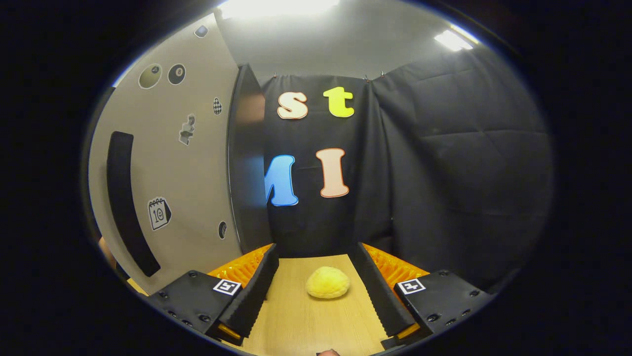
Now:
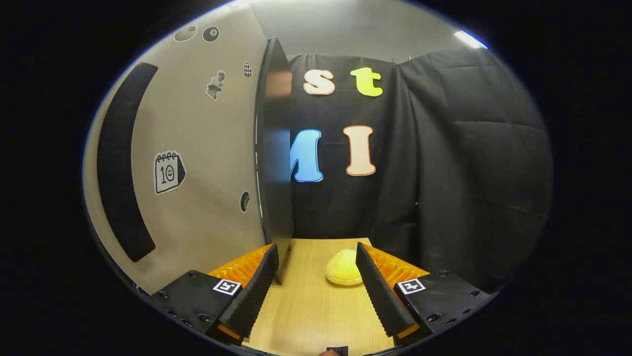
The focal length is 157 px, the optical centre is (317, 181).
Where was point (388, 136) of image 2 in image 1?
[360, 156]
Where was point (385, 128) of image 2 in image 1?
[357, 149]
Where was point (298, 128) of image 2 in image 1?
[272, 155]
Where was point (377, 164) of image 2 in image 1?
[351, 184]
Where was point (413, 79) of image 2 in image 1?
[384, 96]
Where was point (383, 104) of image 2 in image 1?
[355, 124]
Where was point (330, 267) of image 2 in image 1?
[309, 283]
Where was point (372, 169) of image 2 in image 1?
[345, 190]
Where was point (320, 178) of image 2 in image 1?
[295, 201]
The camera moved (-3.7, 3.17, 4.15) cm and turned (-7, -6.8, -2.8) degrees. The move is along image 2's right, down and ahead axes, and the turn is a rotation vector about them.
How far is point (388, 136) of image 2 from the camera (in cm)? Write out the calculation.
Match in image 1: (360, 156)
Lens distortion: too large to triangulate
Depth ≈ 80.6 cm
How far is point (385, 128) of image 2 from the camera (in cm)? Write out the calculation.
Match in image 1: (357, 149)
Lens distortion: too large to triangulate
Depth ≈ 80.0 cm
